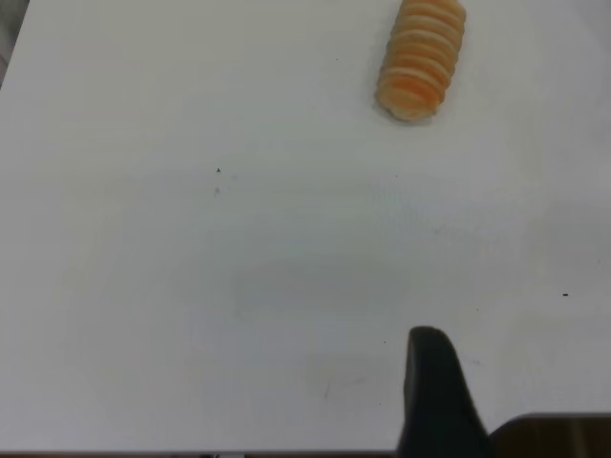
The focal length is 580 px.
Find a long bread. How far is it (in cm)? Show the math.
Pixel: (422, 60)
Edges: (387, 48), (455, 67)
Size in pixels = √((455 − 387)² + (67 − 48)²) = 71 px
Physical size ≈ 6.3 cm
Depth = focal length × physical size ÷ size in pixels = 580 × 6.3 ÷ 71 = 51.5 cm
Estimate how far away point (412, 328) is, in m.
0.44
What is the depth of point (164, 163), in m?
0.52
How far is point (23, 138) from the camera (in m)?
0.53
